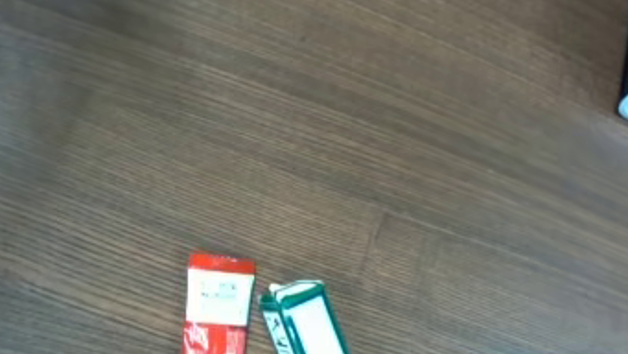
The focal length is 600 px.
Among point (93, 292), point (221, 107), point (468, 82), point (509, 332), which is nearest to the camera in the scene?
point (93, 292)

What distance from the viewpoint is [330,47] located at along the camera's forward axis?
339 millimetres

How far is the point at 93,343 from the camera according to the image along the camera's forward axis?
10.61 inches

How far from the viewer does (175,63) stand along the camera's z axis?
1.012 ft

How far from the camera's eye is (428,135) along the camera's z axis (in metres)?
0.349

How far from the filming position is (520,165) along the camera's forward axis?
0.365 m

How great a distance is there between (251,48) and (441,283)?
0.165 metres

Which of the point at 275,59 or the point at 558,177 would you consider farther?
the point at 558,177

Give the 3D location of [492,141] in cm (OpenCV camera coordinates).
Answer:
(10.6, -2.1, 36.2)

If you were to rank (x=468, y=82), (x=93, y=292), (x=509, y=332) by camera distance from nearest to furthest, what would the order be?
(x=93, y=292)
(x=509, y=332)
(x=468, y=82)

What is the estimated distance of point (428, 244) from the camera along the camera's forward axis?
0.335 metres

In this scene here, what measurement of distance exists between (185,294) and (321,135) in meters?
0.111

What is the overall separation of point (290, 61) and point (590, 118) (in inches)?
7.92

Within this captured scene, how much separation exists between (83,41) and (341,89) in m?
0.137

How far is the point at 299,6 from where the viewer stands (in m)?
0.338

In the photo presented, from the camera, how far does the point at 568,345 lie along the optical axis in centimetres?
35.3

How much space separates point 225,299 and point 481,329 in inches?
5.86

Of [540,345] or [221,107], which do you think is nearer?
[221,107]

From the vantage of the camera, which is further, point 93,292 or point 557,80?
point 557,80

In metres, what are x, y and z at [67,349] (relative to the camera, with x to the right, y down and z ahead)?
(-0.113, 0.079, 0.266)

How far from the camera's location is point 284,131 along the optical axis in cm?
32.0

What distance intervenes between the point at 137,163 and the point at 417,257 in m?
0.158

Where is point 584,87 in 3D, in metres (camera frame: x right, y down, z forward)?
(0.174, -0.057, 0.393)
